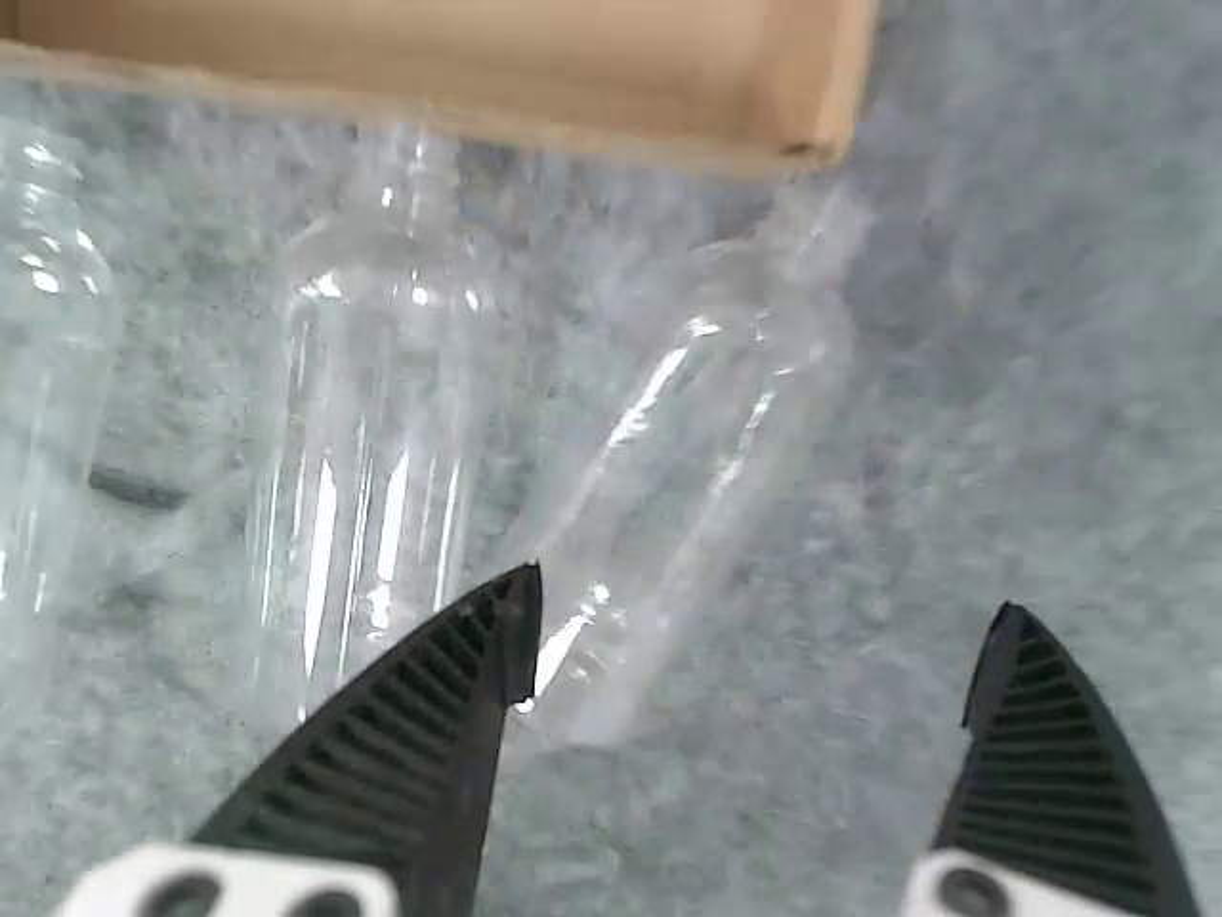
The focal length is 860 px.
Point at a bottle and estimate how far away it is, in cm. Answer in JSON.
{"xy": [371, 419], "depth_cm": 18.5}
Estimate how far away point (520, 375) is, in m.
0.184
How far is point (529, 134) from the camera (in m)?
0.166
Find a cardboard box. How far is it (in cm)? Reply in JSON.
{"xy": [739, 86], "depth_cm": 17.1}
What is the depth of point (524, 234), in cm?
17.7
